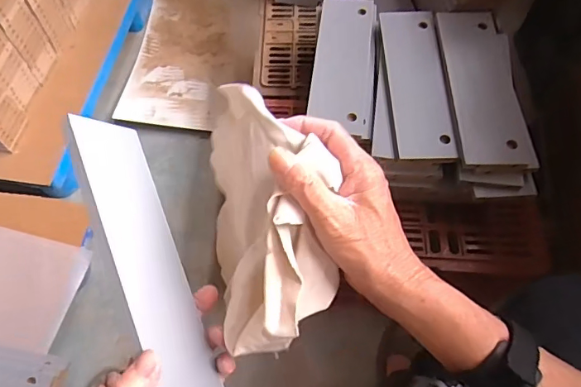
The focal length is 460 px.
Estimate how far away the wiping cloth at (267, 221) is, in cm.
37.7
